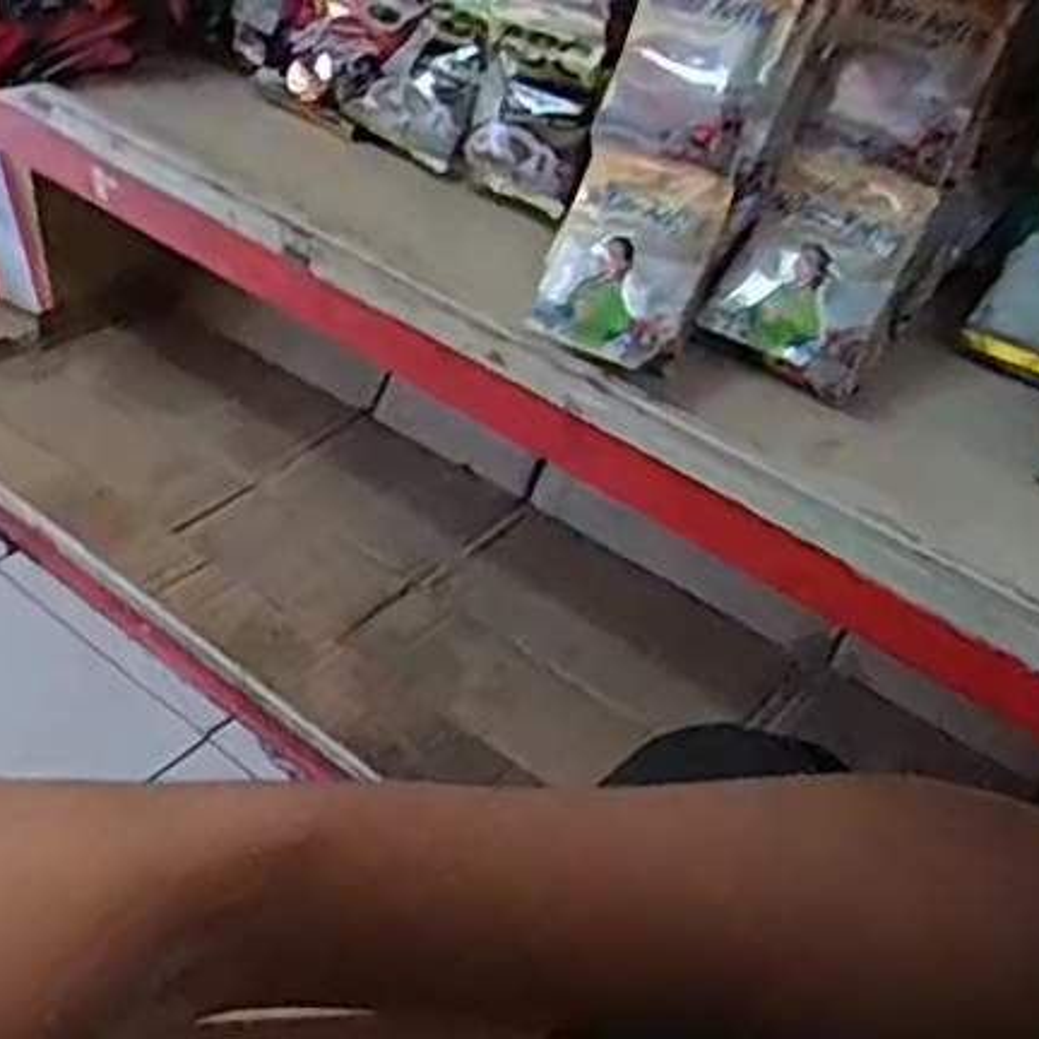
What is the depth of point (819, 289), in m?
0.682
